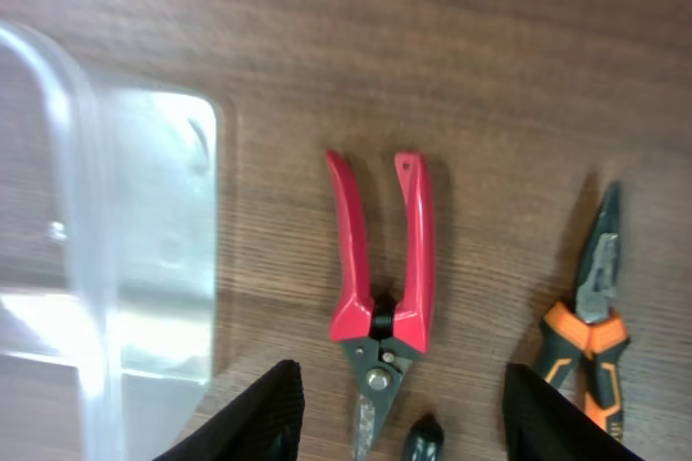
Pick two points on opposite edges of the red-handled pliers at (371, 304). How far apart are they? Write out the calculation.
Physical size: about 4.6 cm
Endpoints: (338, 306), (432, 303)
Size in pixels = sqrt((432 - 338)^2 + (306 - 303)^2) = 94 px
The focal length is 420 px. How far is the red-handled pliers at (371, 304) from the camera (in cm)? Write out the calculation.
Distance = focal length * physical size / size in pixels = 420 * 4.6 / 94 = 20.6 cm
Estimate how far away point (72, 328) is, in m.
0.232
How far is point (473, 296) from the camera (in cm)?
21.4
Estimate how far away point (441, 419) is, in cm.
23.4
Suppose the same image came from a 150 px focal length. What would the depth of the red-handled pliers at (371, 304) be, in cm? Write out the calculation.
Distance = focal length * physical size / size in pixels = 150 * 4.6 / 94 = 7.3 cm
